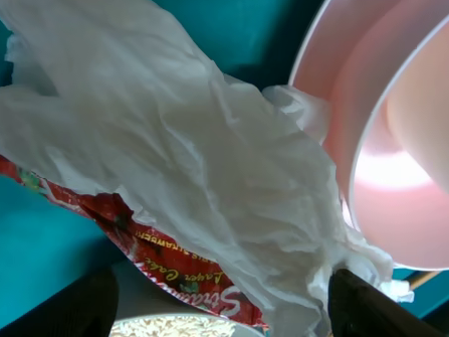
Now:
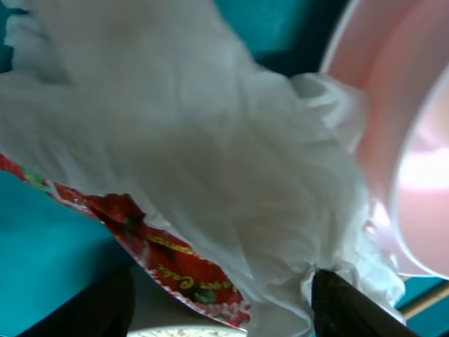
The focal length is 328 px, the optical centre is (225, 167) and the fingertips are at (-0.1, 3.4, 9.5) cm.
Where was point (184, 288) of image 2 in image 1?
[169, 279]
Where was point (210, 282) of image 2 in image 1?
[193, 274]
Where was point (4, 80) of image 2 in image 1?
[8, 94]
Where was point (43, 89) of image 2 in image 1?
[41, 100]
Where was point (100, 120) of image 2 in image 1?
[93, 128]
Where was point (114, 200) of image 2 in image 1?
[104, 200]
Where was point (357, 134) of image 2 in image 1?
[321, 137]
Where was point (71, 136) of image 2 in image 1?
[67, 142]
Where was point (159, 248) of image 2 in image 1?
[146, 244]
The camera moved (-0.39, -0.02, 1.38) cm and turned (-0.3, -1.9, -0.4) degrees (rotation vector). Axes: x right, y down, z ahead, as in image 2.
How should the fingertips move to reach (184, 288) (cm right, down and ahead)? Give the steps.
Same point in image 1: (169, 279)
Lens distortion: small
With the camera's turn undone = (169, 279) rotated by (0.3, 1.9, 0.4) degrees = (179, 276)
Parallax in y = 276 - 288 = -12 px
Pixels from centre = 276 - 167 = 109 px
Depth = (focal length · move down - pixels from centre · move ahead) / parallax = (328 · (-0.02) - 109 · 1.38) / (-12) = (-6.56 - 150.42) / (-12) = -156.98 / (-12) = 13.1 cm
Right of the camera = (x - centre x) · depth / focal length = (184 - 225) · 13.1 / 328 = -1.6 cm
Down from the camera = (y - centre y) · depth / focal length = (288 - 167) · 13.1 / 328 = 4.8 cm
From the fingertips = (right, down, depth) - fingertips = (-1.6, 4.8, 13.1) - (-0.1, 3.4, 9.5) = (-1.5, 1.4, 3.6) cm
Would closing now pinch that exact spot? no
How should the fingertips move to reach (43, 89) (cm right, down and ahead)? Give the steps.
Same point in image 1: (41, 100)
Lens distortion: small
With the camera's turn undone = (41, 100) rotated by (0.3, 1.9, 0.4) degrees = (55, 98)
Parallax in x = 55 - 43 = 12 px
Pixels from centre = 55 - 225 = -170 px
Depth = (focal length · move right - pixels from centre · move ahead) / parallax = (328 · (-0.39) - (-170) · 1.38) / 12 = (-127.92 - (-234.6)) / 12 = 106.68 / 12 = 8.9 cm
Right of the camera = (x - centre x) · depth / focal length = (43 - 225) · 8.9 / 328 = -4.9 cm
Down from the camera = (y - centre y) · depth / focal length = (89 - 167) · 8.9 / 328 = -2.1 cm
From the fingertips = (right, down, depth) - fingertips = (-4.9, -2.1, 8.9) - (-0.1, 3.4, 9.5) = (-4.8, -5.5, -0.6) cm
Would closing now pinch that exact spot? no
